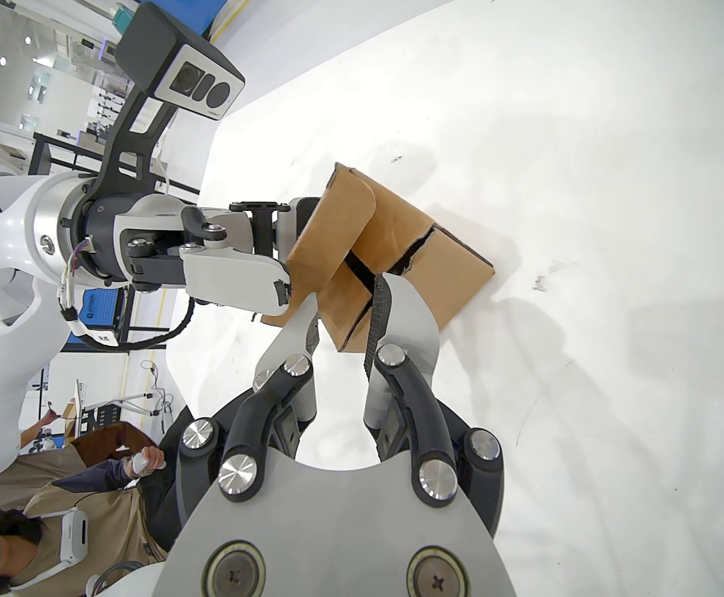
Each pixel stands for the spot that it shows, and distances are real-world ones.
distance from pixel (246, 32) to pixel (384, 384) is roughly three hundred twenty-four centimetres
For pixel (246, 32) versus pixel (327, 538), the deeper object is pixel (246, 32).
Seen from the camera, pixel (392, 488) lies at a depth of six centimetres.
A straight line from pixel (392, 488) to pixel (364, 449) would be nineteen centimetres long.
The actual distance between pixel (327, 538) and pixel (242, 440) is close to three centimetres.
Comparing pixel (364, 449) with pixel (384, 384), the nearer to the camera is pixel (384, 384).
Pixel (360, 197) lies at roughly twelve centimetres from the camera.
